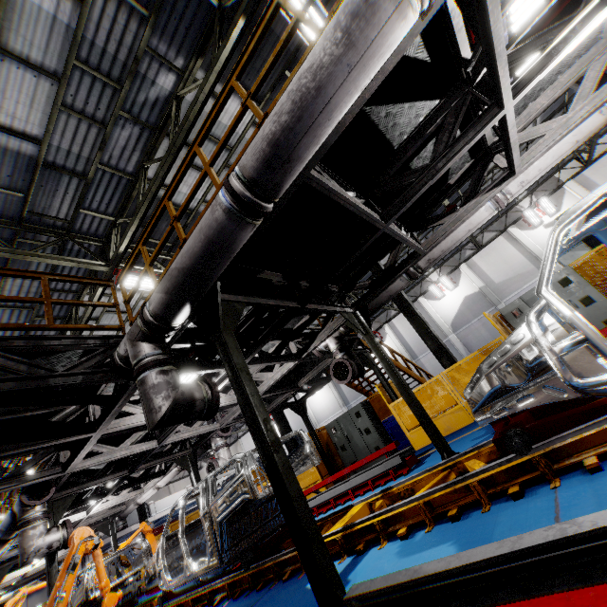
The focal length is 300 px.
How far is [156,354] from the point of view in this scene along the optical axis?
382 cm

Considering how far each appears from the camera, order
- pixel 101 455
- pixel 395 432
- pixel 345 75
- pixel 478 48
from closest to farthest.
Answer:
pixel 345 75, pixel 478 48, pixel 101 455, pixel 395 432

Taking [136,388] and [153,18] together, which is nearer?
[136,388]

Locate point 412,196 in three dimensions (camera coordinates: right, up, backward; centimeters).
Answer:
(155, 152, -434)

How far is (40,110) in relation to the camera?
20.1ft

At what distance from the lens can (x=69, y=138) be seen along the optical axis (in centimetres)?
673

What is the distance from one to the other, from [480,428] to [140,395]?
709 cm

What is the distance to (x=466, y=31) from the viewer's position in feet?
11.6

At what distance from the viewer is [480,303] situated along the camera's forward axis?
22.8 meters

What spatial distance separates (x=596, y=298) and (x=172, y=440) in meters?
12.1

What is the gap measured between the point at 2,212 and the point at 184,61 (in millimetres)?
5595

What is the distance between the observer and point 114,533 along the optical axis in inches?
545

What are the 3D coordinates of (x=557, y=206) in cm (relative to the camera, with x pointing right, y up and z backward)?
(1708, 655, -2044)

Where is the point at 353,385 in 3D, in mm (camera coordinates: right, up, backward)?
(2210, -3641, -13469)

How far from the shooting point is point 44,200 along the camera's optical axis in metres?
7.46

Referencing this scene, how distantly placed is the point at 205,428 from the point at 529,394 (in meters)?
8.78

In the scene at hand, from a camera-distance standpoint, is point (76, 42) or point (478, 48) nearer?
point (478, 48)

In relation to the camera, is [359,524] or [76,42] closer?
[359,524]

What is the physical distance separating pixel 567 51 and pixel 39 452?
35.9 ft

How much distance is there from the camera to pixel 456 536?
2.71 metres

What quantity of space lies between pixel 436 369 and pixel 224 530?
22.8 metres

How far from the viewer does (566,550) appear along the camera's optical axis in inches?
51.2

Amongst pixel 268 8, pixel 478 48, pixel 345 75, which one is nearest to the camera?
pixel 345 75
